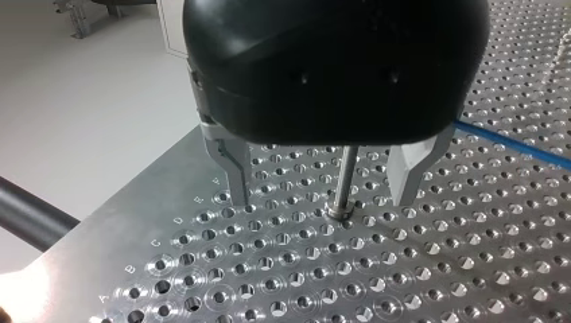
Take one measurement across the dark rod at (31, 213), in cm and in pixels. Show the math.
Real size ≈ 2.8 cm
Edge pixels: (19, 235), (39, 199)
Apparent size = √((39 - 19)² + (235 - 199)²) = 41 px
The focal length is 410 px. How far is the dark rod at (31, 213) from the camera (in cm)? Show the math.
Distance from the camera = focal length · real size / apparent size = 410 · 2.8 / 41 = 28.0 cm
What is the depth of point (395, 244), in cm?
25.0
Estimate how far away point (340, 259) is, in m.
0.241
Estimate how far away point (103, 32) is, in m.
1.872
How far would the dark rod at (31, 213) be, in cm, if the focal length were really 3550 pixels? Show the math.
Distance from the camera = focal length · real size / apparent size = 3550 · 2.8 / 41 = 242.4 cm
